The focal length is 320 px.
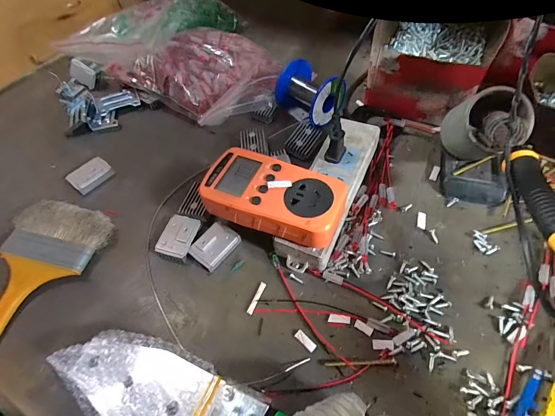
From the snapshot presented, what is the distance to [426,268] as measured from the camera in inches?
11.85

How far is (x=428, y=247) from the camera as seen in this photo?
1.033ft

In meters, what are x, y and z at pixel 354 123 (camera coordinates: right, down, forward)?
(0.091, -0.100, 0.378)

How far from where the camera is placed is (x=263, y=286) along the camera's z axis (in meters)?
0.302

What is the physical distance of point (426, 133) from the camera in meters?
0.406

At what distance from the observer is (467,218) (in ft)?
1.092

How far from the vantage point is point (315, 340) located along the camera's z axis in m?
0.272

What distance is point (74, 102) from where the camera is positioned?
1.570 feet

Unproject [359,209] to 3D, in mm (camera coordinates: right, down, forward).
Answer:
(86, 2, 334)

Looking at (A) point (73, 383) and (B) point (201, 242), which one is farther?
(B) point (201, 242)

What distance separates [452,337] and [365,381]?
0.271ft

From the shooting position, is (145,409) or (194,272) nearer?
(145,409)

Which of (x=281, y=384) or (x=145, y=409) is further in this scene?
(x=281, y=384)

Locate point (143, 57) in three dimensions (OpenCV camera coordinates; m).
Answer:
(-0.188, -0.211, 0.448)

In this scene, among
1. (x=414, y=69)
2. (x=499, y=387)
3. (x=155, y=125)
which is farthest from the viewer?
(x=155, y=125)

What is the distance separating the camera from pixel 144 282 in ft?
1.008

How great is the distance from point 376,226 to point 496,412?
172 millimetres

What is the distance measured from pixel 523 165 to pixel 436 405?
0.198 meters

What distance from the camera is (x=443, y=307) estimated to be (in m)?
0.281

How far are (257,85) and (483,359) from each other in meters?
0.377

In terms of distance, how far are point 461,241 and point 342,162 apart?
0.464 feet

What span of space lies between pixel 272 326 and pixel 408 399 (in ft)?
0.388

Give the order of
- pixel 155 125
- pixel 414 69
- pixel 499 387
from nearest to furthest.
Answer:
1. pixel 499 387
2. pixel 414 69
3. pixel 155 125
